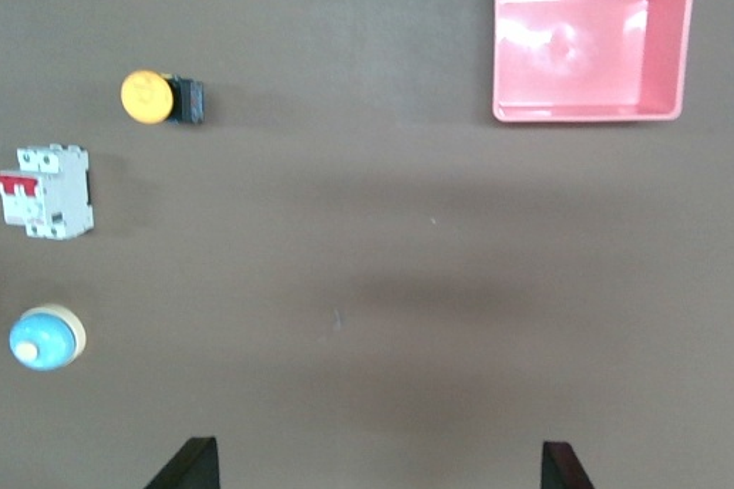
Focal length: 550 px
delta to the pink box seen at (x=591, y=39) (gripper frame) = right: 16 cm, then up: 21 cm, then forward: 33 cm
left-right and up-down from the gripper's centerline to the yellow cap seen at (x=148, y=97) = left: 20 cm, then up: 15 cm
gripper advance to level with the yellow cap seen at (x=148, y=97) = 28 cm
